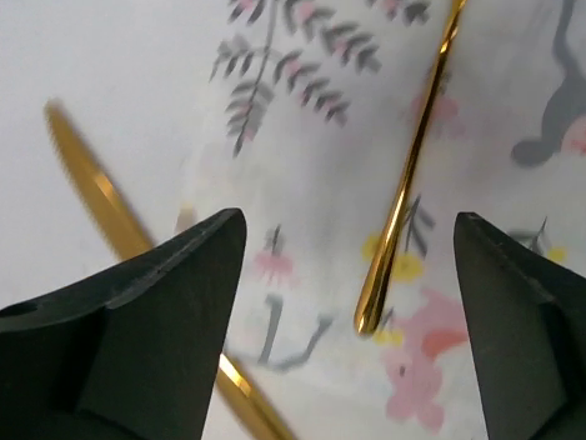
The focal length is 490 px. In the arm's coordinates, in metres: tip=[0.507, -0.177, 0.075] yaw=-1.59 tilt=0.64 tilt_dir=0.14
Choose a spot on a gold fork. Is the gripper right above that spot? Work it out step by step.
Gold fork: pixel (425, 113)
Where the gripper would land: (368, 175)
Gap right in the picture ≈ 0.022 m
Gap up in the picture ≈ 0.025 m
Picture right, in the arm's axes = (cos(yaw), sin(yaw)) = (cos(-1.59), sin(-1.59)) = (-0.019, -1.000)
Picture up, in the arm's axes = (-sin(yaw), cos(yaw)) = (1.000, -0.019)
Move = gap right · picture right + gap up · picture up = 0.022 · (-0.019, -1.000) + 0.025 · (1.000, -0.019) = (0.025, -0.022) m
New position = tip + move = (0.507, -0.177) + (0.025, -0.022) = (0.532, -0.199) m
Distance to move = √(0.025² + (-0.022)²) = 0.033 m
Lined up (within 0.02 m)? 0.033 ≥ 0.02, so no
